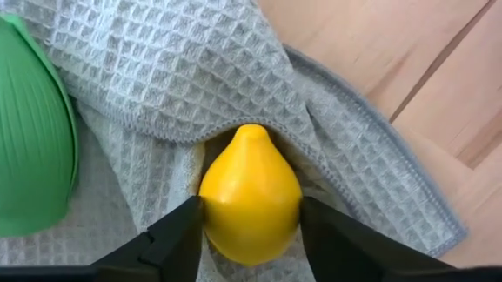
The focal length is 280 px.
Input: Estimate the small yellow toy lemon @ (250, 192)'s real width, not how big it looks in the image. Report lengths in mm.
Output: 38
Input: Work out how far the grey cloth @ (180, 70) is from the small yellow toy lemon @ (250, 192). Report lengths in mm.
Output: 51
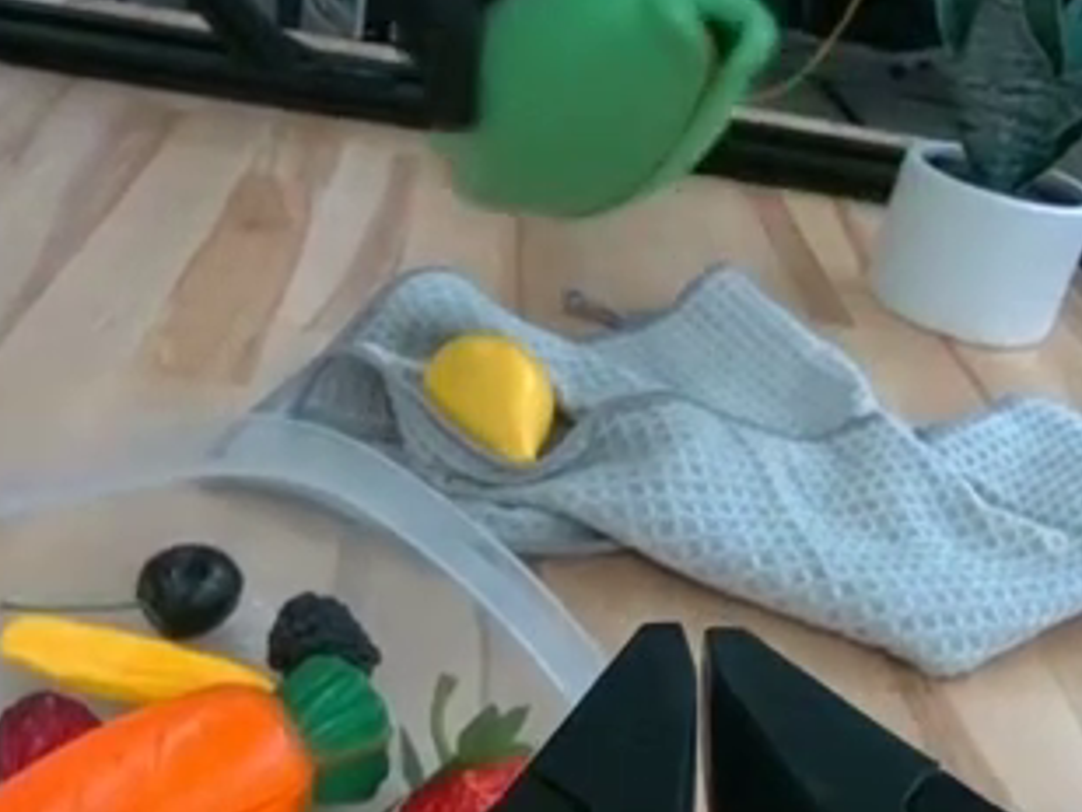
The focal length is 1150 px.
Input: Work out how far the orange carrot @ (166, 799) is from the yellow lemon @ (491, 393). Report lengths in mm.
Output: 204
